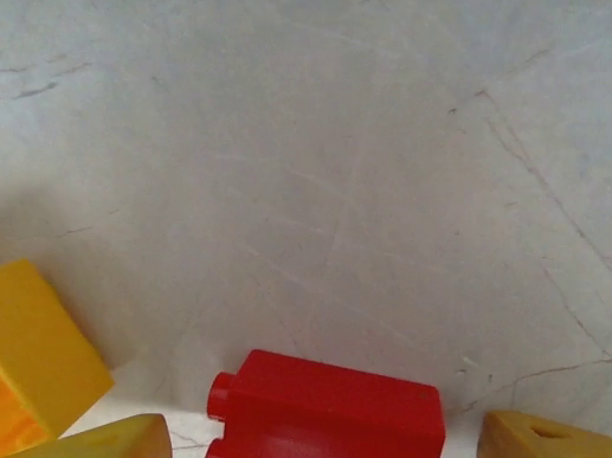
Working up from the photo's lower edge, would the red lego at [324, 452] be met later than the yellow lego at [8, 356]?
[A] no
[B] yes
[A]

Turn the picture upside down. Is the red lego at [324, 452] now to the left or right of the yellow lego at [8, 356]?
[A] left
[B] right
[A]

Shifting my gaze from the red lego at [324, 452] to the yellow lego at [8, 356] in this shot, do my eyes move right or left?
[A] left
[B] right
[A]

